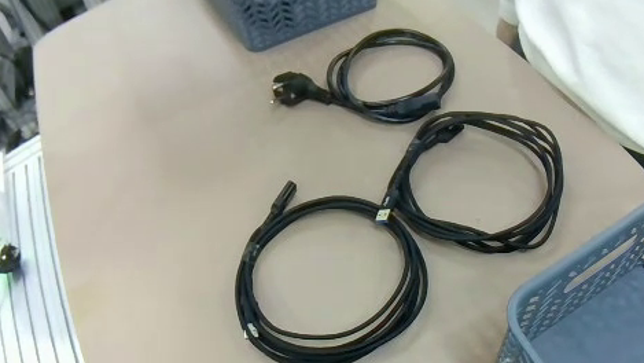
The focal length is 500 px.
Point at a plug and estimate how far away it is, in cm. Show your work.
Location: (291, 87)
Endpoints: (272, 89), (322, 89)
Apparent span = 322 - 272 = 50 px
Actual span ≈ 5.6 cm
Depth = focal length · actual span / apparent span = 500 · 5.6 / 50 = 56.0 cm
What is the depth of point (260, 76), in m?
0.590
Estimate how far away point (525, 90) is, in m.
0.549
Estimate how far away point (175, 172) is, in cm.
51.9
